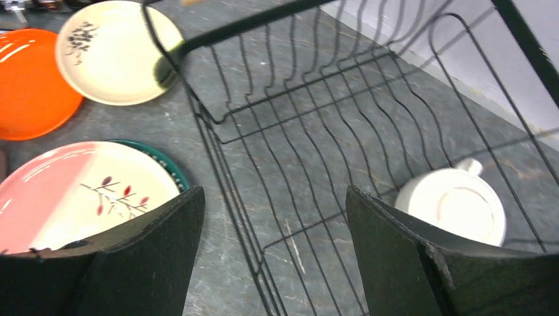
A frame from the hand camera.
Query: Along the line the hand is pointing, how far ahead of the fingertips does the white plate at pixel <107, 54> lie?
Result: 26.5 centimetres.
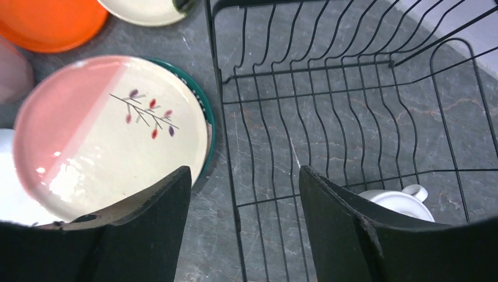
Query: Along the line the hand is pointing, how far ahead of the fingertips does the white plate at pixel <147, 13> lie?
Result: 28.1 centimetres.
